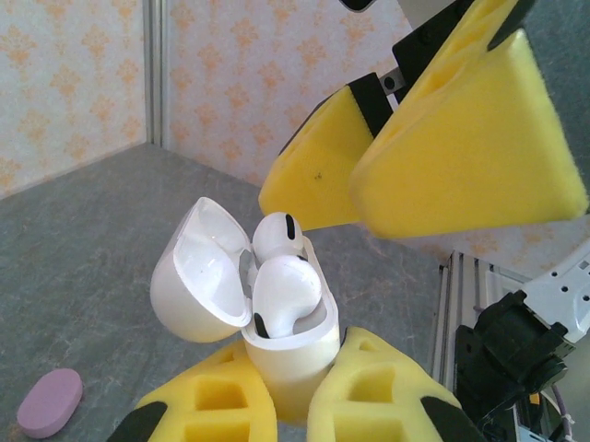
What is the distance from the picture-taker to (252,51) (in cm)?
70.8

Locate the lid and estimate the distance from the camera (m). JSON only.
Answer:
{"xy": [198, 277], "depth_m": 0.071}

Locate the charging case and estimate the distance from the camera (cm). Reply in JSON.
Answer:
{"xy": [293, 354], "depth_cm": 6.9}

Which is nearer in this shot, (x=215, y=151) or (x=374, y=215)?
(x=374, y=215)

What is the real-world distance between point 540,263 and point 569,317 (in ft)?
1.26

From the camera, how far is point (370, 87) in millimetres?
145

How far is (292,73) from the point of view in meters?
0.70

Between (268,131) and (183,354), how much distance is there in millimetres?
501

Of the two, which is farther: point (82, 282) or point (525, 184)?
point (82, 282)

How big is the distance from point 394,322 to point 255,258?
49.6 centimetres

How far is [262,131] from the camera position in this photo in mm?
781

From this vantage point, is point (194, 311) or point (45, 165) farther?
point (45, 165)

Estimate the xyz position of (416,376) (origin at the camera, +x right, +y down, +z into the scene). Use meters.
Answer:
(0.023, 0.029, 0.067)

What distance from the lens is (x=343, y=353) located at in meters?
0.08

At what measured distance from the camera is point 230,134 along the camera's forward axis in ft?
2.68

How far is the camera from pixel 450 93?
62mm

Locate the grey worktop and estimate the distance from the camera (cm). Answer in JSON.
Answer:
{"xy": [84, 239], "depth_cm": 55.0}

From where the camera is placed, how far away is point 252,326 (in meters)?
0.07

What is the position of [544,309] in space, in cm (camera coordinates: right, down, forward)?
(26.0, 9.0, 36.8)

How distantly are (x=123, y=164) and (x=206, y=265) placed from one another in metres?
0.76
